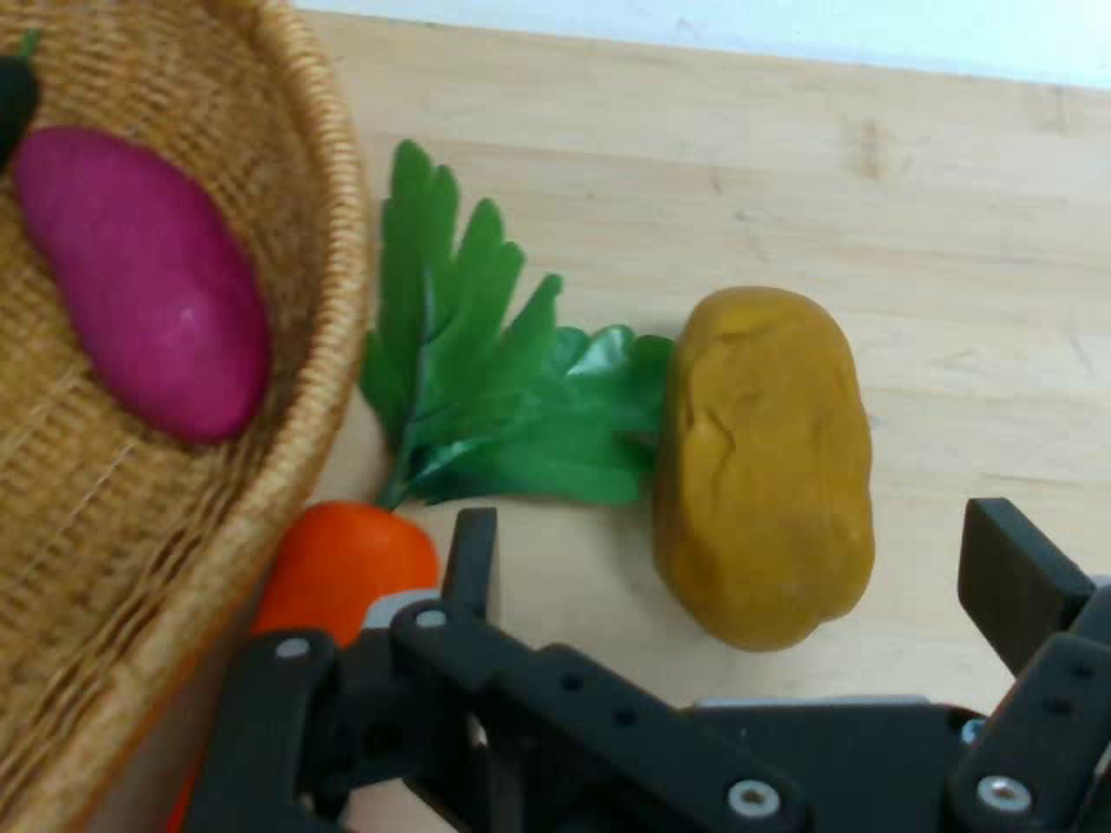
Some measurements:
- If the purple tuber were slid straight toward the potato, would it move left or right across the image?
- right
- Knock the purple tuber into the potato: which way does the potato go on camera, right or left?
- right
